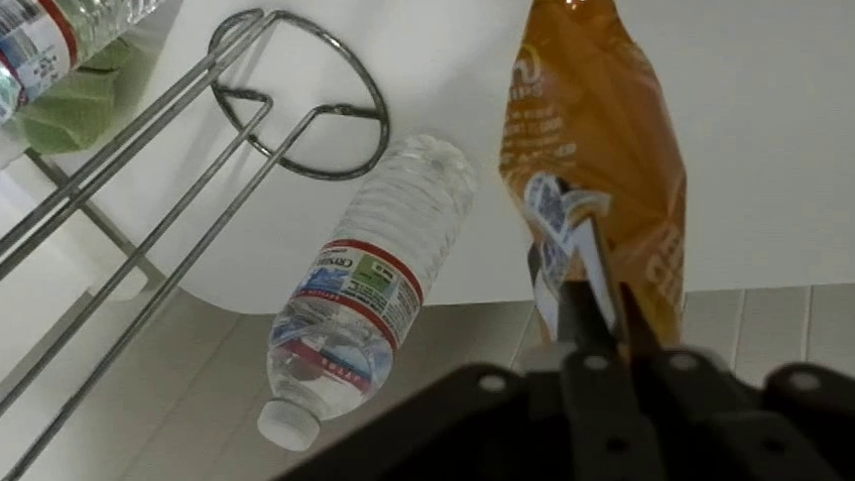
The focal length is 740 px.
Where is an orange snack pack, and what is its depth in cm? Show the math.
Pixel: (594, 171)
Endpoints: (502, 175), (671, 130)
Apparent size = sqrt((671 - 502)^2 + (175 - 130)^2) = 175 px
Actual size: about 4.1 cm
Depth = focal length * actual size / apparent size = 740 * 4.1 / 175 = 17.3 cm
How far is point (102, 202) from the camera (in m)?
0.654
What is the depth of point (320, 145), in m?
0.499
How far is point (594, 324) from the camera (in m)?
0.146
